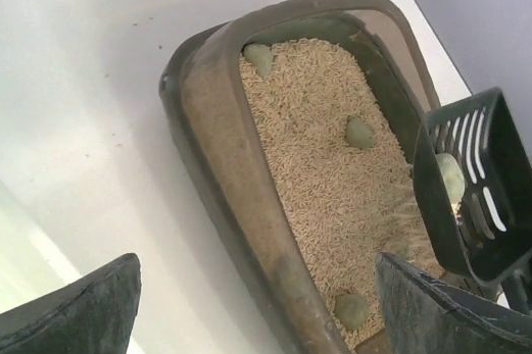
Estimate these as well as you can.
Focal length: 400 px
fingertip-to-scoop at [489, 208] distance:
20.5 cm
